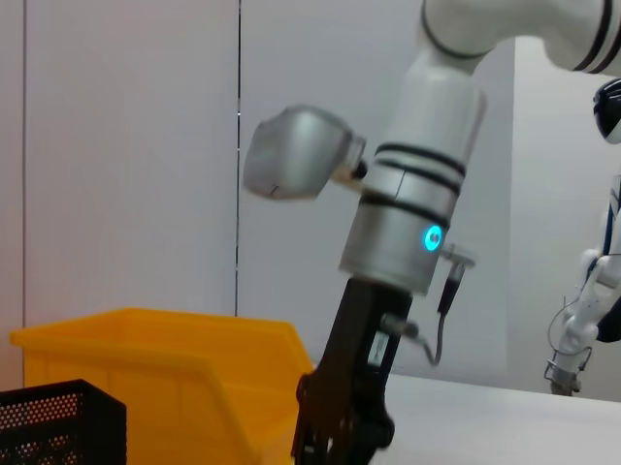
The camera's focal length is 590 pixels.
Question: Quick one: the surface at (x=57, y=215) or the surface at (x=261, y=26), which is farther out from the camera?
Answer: The surface at (x=261, y=26).

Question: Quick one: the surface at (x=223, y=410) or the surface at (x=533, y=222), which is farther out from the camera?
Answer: The surface at (x=533, y=222).

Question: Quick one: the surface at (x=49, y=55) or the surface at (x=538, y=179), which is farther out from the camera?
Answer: The surface at (x=538, y=179).

